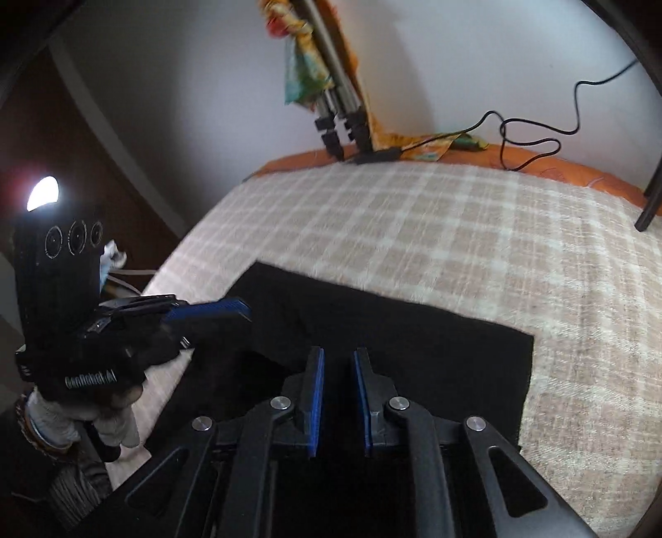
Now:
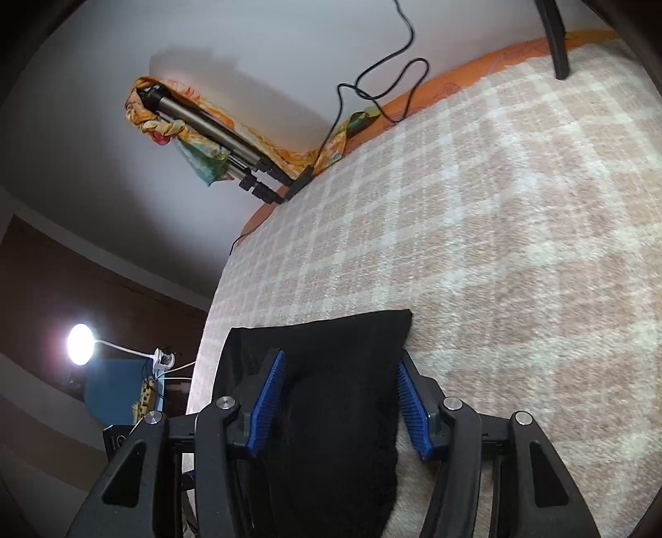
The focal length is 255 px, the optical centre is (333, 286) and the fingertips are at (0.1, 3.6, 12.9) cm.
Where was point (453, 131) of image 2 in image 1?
[561, 214]
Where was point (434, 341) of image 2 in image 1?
[535, 365]
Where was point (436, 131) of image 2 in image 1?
[546, 203]
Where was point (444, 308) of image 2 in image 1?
[543, 343]
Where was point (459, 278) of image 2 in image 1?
[555, 326]
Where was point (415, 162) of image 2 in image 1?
[527, 217]
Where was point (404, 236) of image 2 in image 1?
[515, 272]
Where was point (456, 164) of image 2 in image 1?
[562, 242]
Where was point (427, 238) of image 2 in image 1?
[534, 284]
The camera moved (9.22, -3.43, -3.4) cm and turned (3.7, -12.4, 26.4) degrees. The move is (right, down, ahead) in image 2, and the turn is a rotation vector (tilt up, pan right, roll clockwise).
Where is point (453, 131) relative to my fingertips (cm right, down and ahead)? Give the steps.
Match in image 1: (561, 214)
Lens distortion: too large to triangulate
Estimated depth ≈ 13.6 cm
Right of the camera ≈ 8.2 cm
Down from the camera ≈ -10.5 cm
Offset = (right, down, depth) − fingertips = (8.2, -10.5, 13.6) − (0.1, 3.6, 12.9) = (8.1, -14.1, 0.7) cm
Would the fingertips close on that exact spot? no
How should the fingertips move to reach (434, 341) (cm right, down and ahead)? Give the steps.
Match in image 1: (535, 365)
Lens distortion: too large to triangulate
Estimated depth ≈ 11.5 cm
Right of the camera ≈ 4.9 cm
Down from the camera ≈ 2.7 cm
Offset = (right, down, depth) − fingertips = (4.9, 2.7, 11.5) − (0.1, 3.6, 12.9) = (4.8, -0.9, -1.4) cm
Would the fingertips close on that exact spot? maybe
